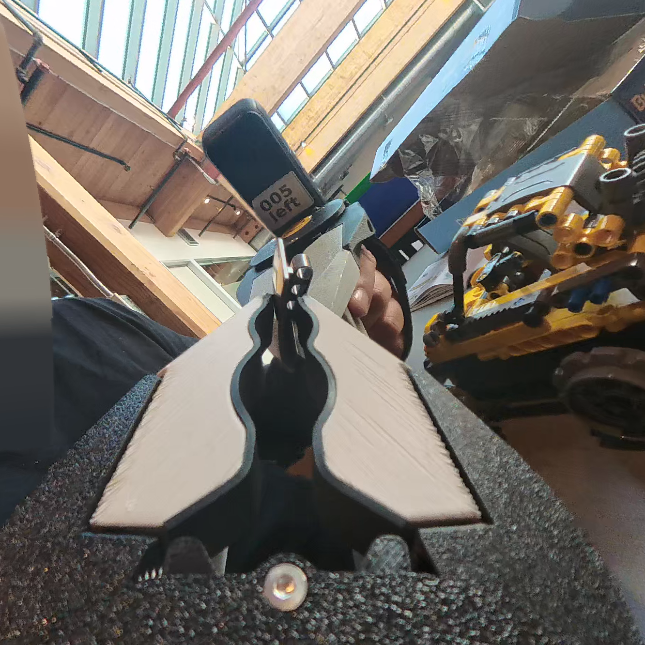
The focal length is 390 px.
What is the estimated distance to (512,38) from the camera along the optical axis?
37.9 centimetres

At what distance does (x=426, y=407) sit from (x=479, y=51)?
0.433 m

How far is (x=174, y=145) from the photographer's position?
4801 millimetres

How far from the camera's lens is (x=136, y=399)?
0.275 feet

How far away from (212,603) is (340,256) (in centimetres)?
16.0

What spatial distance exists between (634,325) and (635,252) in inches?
1.09

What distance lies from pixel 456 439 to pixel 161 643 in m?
0.061

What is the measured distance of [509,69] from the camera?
0.452m

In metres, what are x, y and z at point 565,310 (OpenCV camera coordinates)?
(0.099, -0.004, 0.171)

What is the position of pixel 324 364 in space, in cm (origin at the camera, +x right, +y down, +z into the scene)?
(0.0, 1.1, 10.0)

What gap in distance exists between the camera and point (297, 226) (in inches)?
10.76

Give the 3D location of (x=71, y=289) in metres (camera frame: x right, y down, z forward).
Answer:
(-0.778, -0.100, 1.144)

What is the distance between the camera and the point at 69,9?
369.9cm

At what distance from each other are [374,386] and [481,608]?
4.8cm

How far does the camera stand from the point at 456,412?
87 mm

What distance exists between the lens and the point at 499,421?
0.214 meters

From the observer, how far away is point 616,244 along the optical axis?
0.492ft
